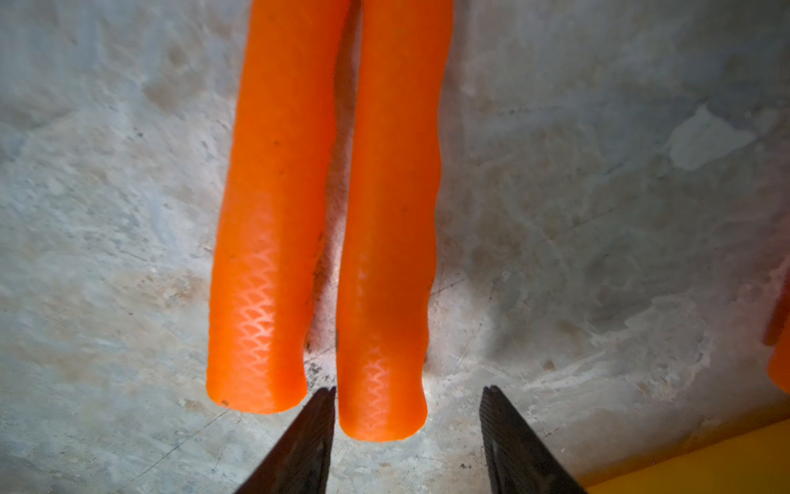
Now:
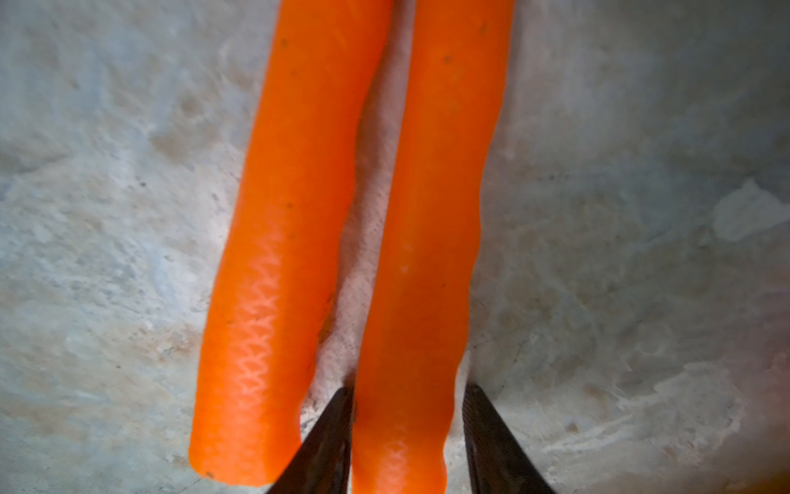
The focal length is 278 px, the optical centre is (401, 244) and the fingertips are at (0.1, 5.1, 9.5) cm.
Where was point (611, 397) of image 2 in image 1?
[584, 333]
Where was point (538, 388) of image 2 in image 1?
[514, 326]
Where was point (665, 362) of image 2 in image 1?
[633, 296]
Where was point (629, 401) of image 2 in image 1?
[601, 337]
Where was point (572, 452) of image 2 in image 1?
[551, 390]
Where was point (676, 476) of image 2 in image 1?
[651, 412]
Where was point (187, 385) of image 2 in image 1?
[193, 330]
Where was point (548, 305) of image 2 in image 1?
[517, 241]
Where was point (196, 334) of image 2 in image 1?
[197, 280]
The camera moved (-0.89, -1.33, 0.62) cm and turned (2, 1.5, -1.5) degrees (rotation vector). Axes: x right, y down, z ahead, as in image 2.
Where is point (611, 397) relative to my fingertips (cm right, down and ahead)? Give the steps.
Match in image 1: (584, 333)
Lens distortion: small
Corrected for the turn = (584, 333) rotated by (-2, -1.5, 1.5) degrees = (573, 347)
Disparity in y = 347 - 397 = -50 px
Pixels from centre = 347 - 244 = 103 px
Depth = (focal length * move down - pixels from centre * move ahead) / disparity = (278 * (-1.33) - 103 * 0.62) / (-50) = (-369.74 - 63.86) / (-50) = -433.6 / (-50) = 8.7 cm
Right of the camera ≈ 6.6 cm
Down from the camera ≈ 4.5 cm
Offset = (right, down, depth) - fingertips = (6.6, 4.5, 8.7) - (0.1, 5.1, 9.5) = (6.5, -0.6, -0.8) cm
Between the fingers? no
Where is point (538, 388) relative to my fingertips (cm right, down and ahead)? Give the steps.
Match in image 1: (514, 326)
Lens distortion: small
Corrected for the turn = (514, 326) rotated by (-2, -1.5, 1.5) degrees = (505, 339)
Disparity in y = 339 - 388 = -49 px
Pixels from centre = 339 - 244 = 95 px
Depth = (focal length * move down - pixels from centre * move ahead) / disparity = (278 * (-1.33) - 95 * 0.62) / (-49) = (-369.74 - 58.9) / (-49) = -428.64 / (-49) = 8.7 cm
Right of the camera ≈ 4.3 cm
Down from the camera ≈ 4.2 cm
Offset = (right, down, depth) - fingertips = (4.3, 4.2, 8.7) - (0.1, 5.1, 9.5) = (4.2, -0.9, -0.8) cm
Between the fingers? maybe
